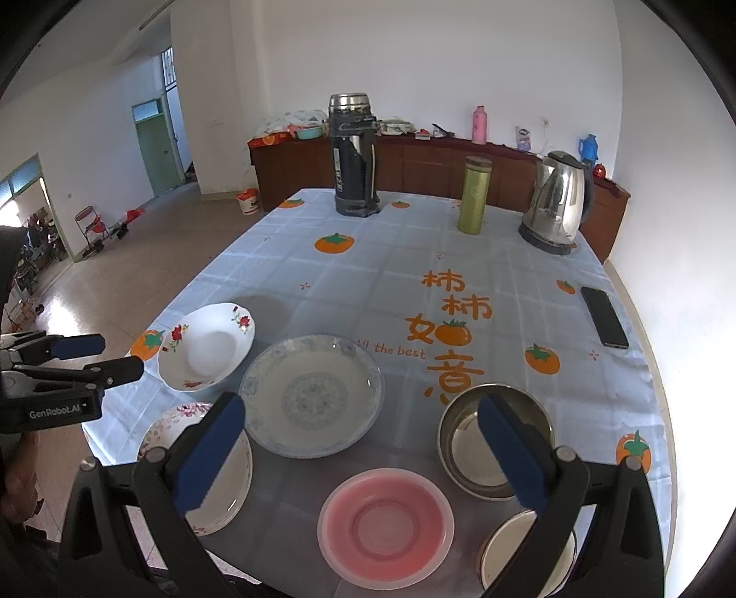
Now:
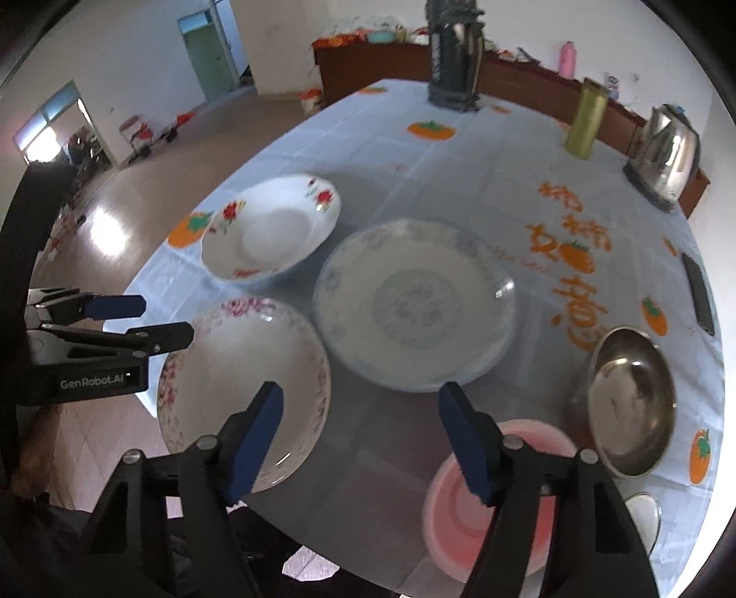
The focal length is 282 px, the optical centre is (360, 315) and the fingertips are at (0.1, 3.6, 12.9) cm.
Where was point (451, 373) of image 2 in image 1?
[337, 443]
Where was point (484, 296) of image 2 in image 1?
[361, 386]
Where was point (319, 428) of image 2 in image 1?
[248, 487]
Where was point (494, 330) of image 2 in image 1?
[367, 409]
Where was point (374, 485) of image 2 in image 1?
[295, 525]
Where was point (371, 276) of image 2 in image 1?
[279, 381]
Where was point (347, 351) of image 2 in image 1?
[263, 436]
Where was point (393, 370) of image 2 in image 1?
[296, 445]
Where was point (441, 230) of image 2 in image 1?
[327, 340]
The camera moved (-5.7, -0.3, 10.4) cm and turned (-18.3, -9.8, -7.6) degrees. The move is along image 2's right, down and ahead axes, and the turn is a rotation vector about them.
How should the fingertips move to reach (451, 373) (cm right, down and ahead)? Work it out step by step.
Match in image 1: (337, 443)
Lens distortion: too large to triangulate
Depth ≈ 20.8 cm
Right of the camera ≈ 7.1 cm
Down from the camera ≈ 4.5 cm
From the fingertips = (right, down, depth) - fingertips = (7.1, 4.5, 20.8) - (0.1, 3.6, 12.9) = (7.0, 0.9, 7.9) cm
If I closed now, would that point be between the fingertips? no
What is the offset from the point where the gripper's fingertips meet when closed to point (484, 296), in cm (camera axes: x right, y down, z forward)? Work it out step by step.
Match in image 1: (361, 386)
Lens distortion: too large to triangulate
Depth ≈ 24.1 cm
Right of the camera ≈ 11.4 cm
Down from the camera ≈ -1.7 cm
From the fingertips = (right, down, depth) - fingertips = (11.4, -1.7, 24.1) - (0.1, 3.6, 12.9) = (11.3, -5.3, 11.2) cm
If I closed now, would that point be between the fingertips? no
